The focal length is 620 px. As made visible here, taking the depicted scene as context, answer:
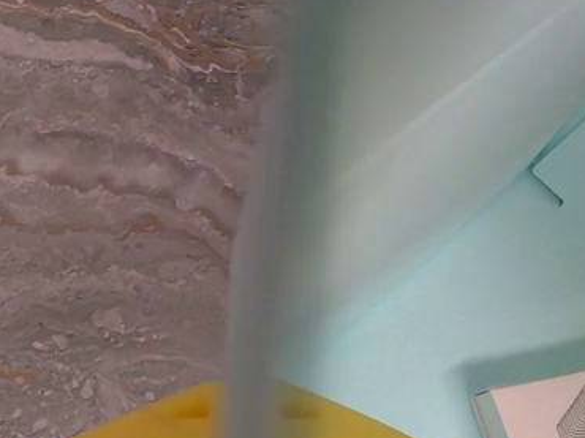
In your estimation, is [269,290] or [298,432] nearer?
[298,432]

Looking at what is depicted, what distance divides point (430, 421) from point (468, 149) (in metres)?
0.085

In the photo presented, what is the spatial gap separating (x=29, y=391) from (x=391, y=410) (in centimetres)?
10.4

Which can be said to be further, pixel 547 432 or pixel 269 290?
pixel 269 290

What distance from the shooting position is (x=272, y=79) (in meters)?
0.237

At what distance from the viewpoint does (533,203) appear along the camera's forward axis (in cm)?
22.0

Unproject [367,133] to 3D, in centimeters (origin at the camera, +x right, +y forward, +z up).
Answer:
(2.4, 20.2, 2.8)

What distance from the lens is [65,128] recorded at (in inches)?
8.40

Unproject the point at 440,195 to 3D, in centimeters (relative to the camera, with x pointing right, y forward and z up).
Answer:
(4.7, 20.3, 0.8)

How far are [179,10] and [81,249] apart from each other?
10.8 centimetres

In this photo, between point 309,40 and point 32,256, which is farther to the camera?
point 309,40

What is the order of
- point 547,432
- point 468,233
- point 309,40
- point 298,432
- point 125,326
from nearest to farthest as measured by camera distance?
point 298,432
point 547,432
point 125,326
point 468,233
point 309,40

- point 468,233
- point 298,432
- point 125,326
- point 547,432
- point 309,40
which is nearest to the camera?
point 298,432

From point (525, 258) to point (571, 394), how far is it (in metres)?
0.048

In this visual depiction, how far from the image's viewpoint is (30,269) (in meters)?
0.191

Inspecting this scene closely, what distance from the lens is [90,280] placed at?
19.3cm

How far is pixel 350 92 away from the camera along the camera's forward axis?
21.3 centimetres

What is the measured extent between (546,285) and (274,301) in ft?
0.285

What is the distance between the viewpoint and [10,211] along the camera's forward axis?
0.649 feet

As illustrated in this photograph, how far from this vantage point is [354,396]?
18.2cm

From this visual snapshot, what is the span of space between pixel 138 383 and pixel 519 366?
0.368 feet

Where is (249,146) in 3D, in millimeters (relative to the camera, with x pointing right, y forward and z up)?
(-16, 223, 26)

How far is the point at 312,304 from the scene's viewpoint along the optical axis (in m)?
0.186
